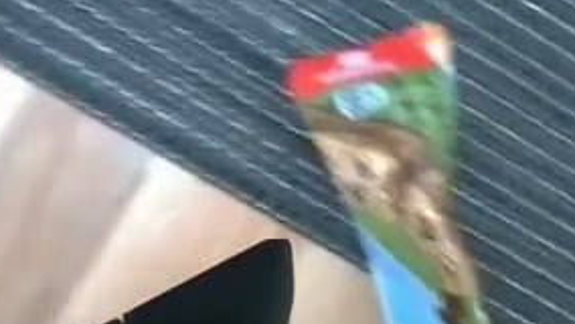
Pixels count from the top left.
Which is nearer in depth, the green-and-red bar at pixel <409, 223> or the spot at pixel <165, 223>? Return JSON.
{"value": "green-and-red bar at pixel <409, 223>"}
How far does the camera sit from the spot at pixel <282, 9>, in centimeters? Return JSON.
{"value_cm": 18.8}
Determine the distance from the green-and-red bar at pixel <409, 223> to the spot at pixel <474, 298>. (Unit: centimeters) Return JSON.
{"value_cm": 2.4}
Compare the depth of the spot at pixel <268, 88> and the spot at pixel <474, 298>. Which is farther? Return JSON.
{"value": "spot at pixel <268, 88>"}
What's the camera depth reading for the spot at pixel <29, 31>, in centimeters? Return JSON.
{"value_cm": 19.1}
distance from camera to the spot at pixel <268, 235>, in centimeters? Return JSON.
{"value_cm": 18.4}
